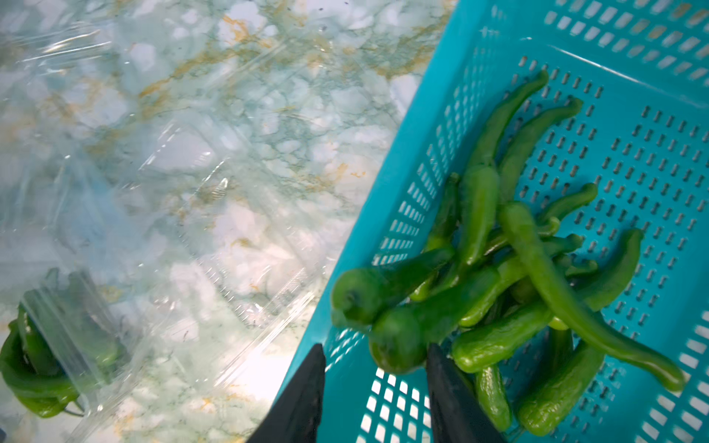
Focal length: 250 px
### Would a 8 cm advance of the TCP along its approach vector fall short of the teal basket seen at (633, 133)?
Yes

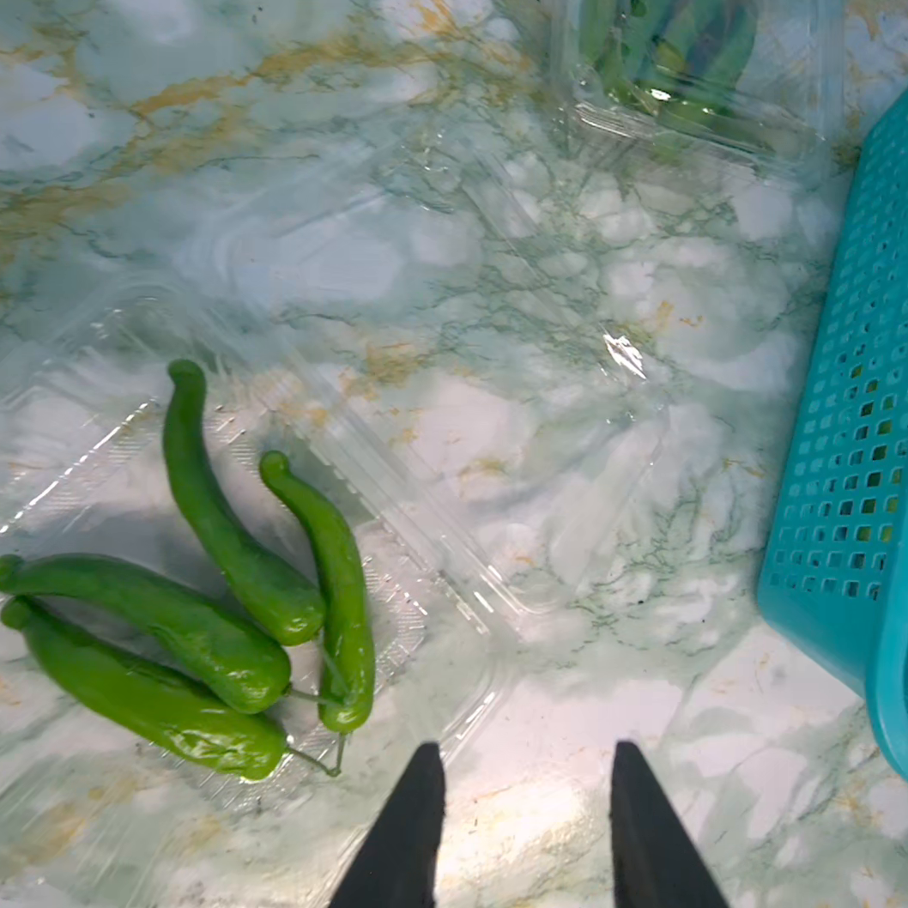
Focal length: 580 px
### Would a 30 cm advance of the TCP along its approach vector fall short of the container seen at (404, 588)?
No

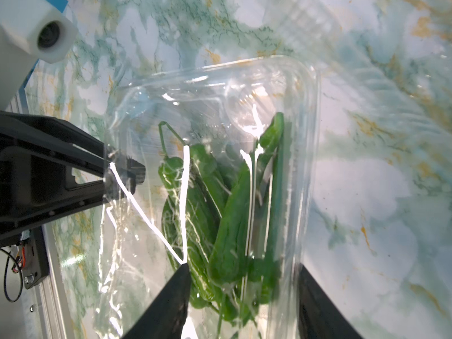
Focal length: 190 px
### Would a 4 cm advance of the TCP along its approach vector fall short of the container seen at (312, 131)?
Yes

